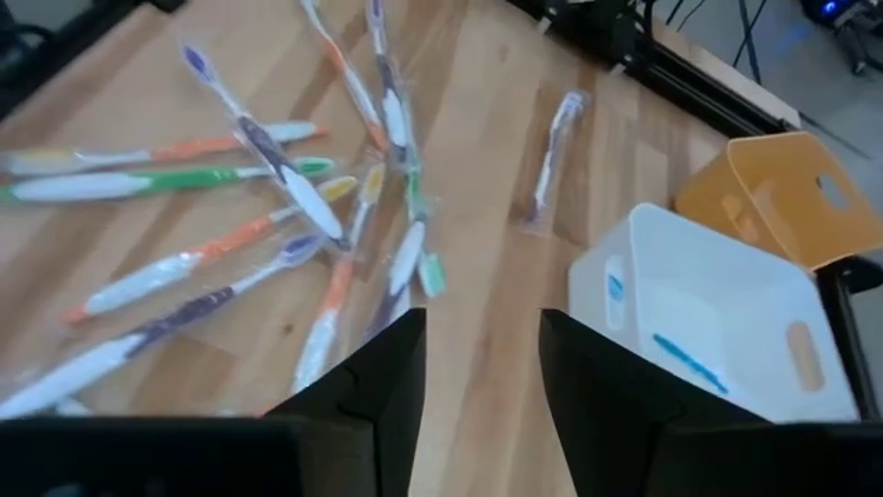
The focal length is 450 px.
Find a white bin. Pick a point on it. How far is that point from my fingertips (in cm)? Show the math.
Where the fingertips would meet: pixel (485, 327), depth ≈ 10.9 cm
White bin: pixel (672, 282), depth ≈ 40.7 cm
Ahead = object depth − fingertip depth = 40.7 − 10.9 = 29.8 cm
Right of the fingertips ≈ 20.0 cm
Down from the fingertips ≈ 1.0 cm
Distance = √(ahead² + right² + down²) = √(29.8² + 20.0² + 1.0²) = 35.9 cm
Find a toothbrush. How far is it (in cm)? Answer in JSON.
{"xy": [90, 366], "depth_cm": 21.3}
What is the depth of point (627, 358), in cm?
7.8
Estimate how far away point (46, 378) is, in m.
0.20
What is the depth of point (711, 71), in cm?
65.9
